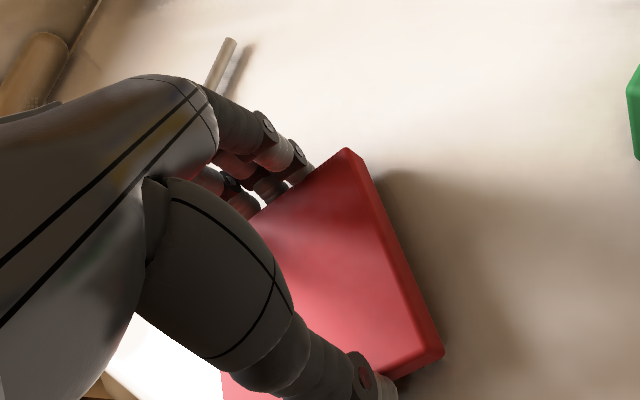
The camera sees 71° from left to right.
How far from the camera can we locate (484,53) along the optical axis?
0.171 metres

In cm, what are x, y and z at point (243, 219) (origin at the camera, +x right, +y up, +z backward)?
(-1.5, -0.4, -8.6)

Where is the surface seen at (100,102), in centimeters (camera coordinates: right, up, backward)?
(-4.1, 1.8, -8.4)

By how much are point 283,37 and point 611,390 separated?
0.731ft

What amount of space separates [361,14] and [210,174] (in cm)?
11.7

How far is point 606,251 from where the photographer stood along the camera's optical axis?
0.121 metres

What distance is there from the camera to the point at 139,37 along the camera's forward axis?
15.38 inches

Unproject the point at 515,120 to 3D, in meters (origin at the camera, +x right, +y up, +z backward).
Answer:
(0.066, 0.027, -0.152)

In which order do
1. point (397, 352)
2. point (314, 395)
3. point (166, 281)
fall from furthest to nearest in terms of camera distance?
point (397, 352)
point (314, 395)
point (166, 281)

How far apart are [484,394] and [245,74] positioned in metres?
0.210

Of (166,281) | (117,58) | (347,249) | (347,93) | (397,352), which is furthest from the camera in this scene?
(117,58)

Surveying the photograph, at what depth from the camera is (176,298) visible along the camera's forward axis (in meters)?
0.075

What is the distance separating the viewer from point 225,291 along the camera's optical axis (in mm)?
78

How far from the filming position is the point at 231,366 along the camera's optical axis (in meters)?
0.086

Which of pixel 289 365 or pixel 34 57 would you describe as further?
pixel 34 57

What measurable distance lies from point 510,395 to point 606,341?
2.8 cm

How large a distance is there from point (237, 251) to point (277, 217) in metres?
0.096

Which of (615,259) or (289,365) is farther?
(615,259)

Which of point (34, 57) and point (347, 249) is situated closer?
point (347, 249)

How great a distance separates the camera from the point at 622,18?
145mm

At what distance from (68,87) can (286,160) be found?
0.386 m

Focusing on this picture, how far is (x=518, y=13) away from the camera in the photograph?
0.169 m

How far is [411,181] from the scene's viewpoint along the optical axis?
0.547 feet
